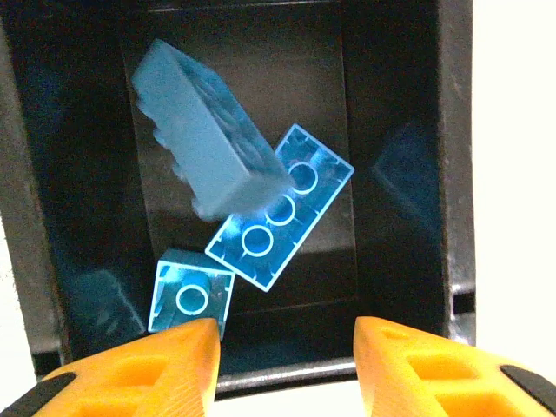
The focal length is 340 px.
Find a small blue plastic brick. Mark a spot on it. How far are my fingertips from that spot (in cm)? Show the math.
Where the fingertips would meet: at (287, 332), depth ≈ 9.4 cm
Small blue plastic brick: at (255, 245), depth ≈ 14.2 cm
Ahead = object depth - fingertip depth = 14.2 - 9.4 = 4.8 cm
Right of the fingertips ≈ -1.2 cm
Down from the fingertips ≈ -1.9 cm
Distance = sqrt(ahead^2 + right^2 + down^2) = sqrt(4.8^2 + (-1.2)^2 + (-1.9)^2) = 5.3 cm
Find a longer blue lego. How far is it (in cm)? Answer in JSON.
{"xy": [234, 174], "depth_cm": 10.9}
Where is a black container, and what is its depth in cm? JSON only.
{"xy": [95, 203], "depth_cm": 10.8}
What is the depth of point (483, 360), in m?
0.066
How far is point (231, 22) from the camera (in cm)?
14.8
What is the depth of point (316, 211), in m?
0.141
